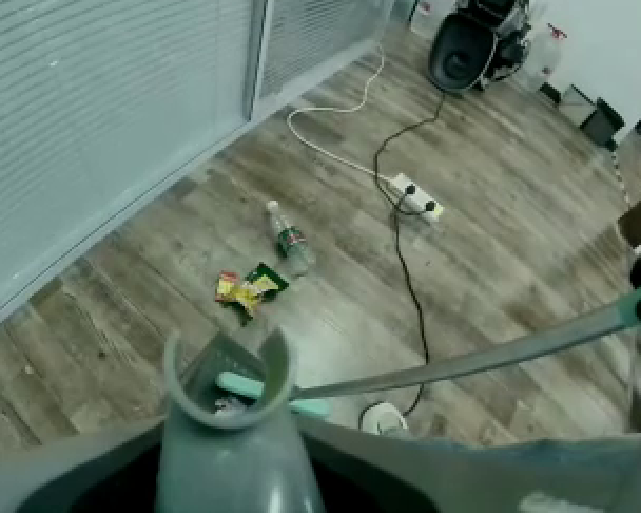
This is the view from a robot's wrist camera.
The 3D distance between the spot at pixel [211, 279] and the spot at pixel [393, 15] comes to 259.9 centimetres.
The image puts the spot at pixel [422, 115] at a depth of 152.1 centimetres.
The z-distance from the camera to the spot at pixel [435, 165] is 132.0 centimetres.
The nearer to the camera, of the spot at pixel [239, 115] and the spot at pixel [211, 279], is the spot at pixel [211, 279].
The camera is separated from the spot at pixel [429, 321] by 92.3 centimetres.
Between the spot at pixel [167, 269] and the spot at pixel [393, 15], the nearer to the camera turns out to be the spot at pixel [167, 269].
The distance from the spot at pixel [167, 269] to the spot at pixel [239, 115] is 62.6 centimetres.
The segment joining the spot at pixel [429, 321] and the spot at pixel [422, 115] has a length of 105.0 centimetres.
